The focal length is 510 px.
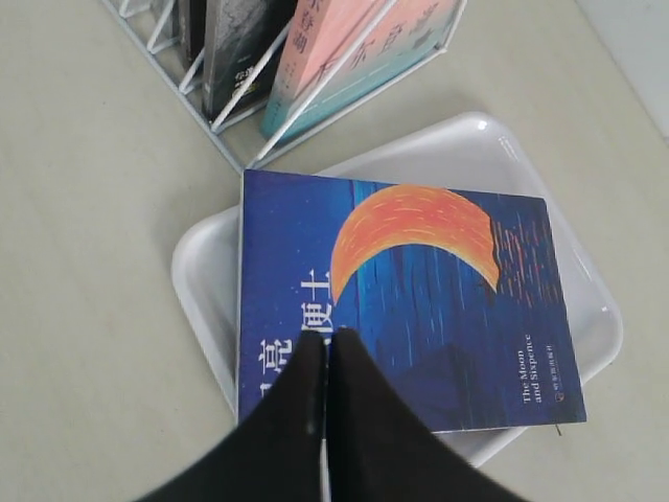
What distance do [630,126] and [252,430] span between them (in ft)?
1.519

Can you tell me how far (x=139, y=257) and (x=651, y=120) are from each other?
1.406 feet

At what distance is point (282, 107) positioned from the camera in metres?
0.291

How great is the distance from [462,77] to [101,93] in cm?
25.6

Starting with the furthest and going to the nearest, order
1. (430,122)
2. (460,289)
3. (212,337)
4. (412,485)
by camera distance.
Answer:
(430,122), (460,289), (212,337), (412,485)

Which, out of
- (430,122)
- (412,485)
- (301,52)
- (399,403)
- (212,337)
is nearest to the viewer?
(412,485)

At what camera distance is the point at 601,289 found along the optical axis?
36.6 centimetres

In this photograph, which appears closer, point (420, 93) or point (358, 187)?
point (358, 187)

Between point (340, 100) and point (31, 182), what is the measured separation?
184mm

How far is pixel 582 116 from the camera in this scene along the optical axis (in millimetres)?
425

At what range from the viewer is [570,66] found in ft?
1.440

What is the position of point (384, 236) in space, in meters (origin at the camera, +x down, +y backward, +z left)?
(0.004, -0.311, -0.031)

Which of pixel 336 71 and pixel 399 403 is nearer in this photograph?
pixel 399 403

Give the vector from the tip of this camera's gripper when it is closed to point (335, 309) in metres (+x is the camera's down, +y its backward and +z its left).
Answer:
(0.013, -0.169, -0.002)

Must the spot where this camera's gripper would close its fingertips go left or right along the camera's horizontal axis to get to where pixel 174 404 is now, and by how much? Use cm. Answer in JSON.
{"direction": "left", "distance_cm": 8.2}

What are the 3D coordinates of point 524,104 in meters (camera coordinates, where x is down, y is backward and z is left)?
(-0.099, -0.410, -0.151)

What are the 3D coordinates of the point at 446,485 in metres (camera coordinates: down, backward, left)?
(0.031, -0.062, -0.014)

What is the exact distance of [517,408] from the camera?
30.2cm

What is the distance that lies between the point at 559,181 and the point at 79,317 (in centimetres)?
34.0

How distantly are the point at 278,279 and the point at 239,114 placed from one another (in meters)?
0.113

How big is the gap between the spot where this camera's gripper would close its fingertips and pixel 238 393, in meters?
0.157

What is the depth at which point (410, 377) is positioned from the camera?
0.289m

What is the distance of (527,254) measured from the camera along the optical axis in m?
0.339

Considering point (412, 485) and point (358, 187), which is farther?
point (358, 187)

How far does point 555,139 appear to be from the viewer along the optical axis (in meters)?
0.408

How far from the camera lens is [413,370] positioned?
0.291 m

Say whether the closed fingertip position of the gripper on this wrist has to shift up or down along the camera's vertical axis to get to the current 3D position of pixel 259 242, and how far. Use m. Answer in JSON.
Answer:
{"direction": "up", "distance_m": 0.025}
